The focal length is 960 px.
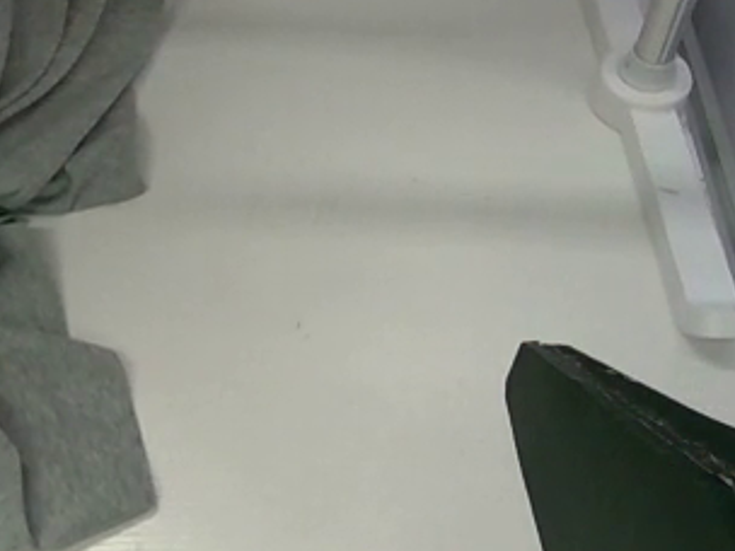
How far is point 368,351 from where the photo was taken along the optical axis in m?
0.519

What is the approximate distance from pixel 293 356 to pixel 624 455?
1.335 feet

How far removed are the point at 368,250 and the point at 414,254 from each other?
0.086 ft

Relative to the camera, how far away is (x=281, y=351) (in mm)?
513

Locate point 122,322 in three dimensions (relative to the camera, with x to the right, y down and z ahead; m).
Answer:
(-0.134, 0.026, 0.510)

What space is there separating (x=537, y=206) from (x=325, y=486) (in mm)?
218

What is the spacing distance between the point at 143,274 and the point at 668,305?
0.961 feet

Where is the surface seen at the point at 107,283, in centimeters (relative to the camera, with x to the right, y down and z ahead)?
(-14.6, 0.5, 52.2)

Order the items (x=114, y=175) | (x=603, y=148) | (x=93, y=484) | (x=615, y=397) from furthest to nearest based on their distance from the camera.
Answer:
(x=603, y=148) → (x=114, y=175) → (x=93, y=484) → (x=615, y=397)

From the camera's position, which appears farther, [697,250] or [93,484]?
[697,250]

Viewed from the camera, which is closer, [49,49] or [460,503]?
[460,503]

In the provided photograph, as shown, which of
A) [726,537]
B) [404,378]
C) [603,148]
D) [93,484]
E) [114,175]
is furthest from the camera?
[603,148]

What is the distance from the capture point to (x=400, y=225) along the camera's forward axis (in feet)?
1.855

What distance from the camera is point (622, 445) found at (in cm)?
11.2

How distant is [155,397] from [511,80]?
317 mm

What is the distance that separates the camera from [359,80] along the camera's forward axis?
62.5 cm

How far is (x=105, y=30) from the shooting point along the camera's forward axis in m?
0.590

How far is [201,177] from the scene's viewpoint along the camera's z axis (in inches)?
22.39

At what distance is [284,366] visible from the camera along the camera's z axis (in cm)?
50.8

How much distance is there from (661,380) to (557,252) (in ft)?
0.298

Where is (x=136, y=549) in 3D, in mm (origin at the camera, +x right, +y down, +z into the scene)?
(-110, 130, 446)

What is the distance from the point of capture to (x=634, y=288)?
1.837ft

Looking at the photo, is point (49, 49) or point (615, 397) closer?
point (615, 397)
